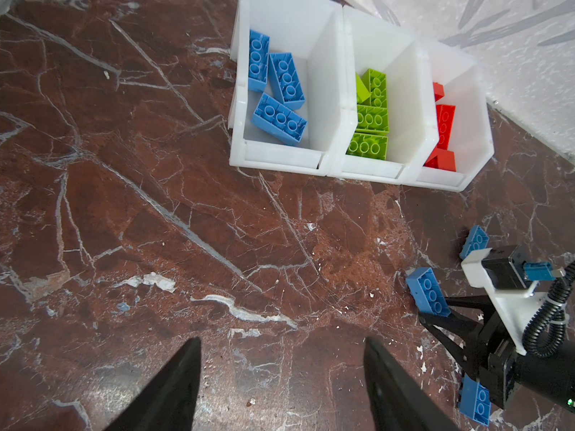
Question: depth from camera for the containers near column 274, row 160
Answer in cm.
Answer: 27.2

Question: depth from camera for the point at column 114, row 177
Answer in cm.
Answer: 24.5

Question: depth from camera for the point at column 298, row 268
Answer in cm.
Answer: 30.3

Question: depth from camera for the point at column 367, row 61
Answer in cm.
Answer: 35.8

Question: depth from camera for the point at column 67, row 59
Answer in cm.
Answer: 24.5

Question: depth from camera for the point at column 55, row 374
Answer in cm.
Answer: 20.7

